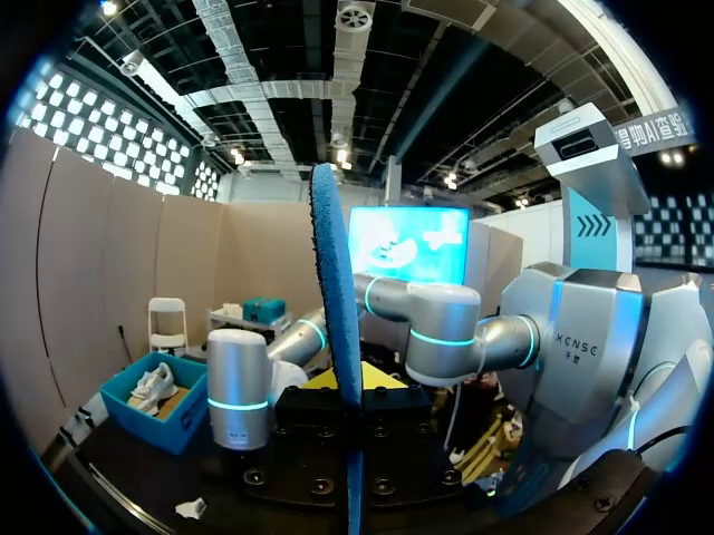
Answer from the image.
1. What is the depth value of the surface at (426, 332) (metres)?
0.37 metres.
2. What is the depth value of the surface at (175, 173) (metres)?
4.86 metres.
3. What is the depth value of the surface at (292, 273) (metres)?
2.46 metres.
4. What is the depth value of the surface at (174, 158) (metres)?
4.66 metres.
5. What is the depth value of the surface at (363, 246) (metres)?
2.08 metres.
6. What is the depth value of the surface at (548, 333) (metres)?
0.37 metres.
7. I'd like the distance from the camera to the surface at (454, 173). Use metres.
6.19 metres.
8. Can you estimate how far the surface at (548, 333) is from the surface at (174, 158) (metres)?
7.81 metres.
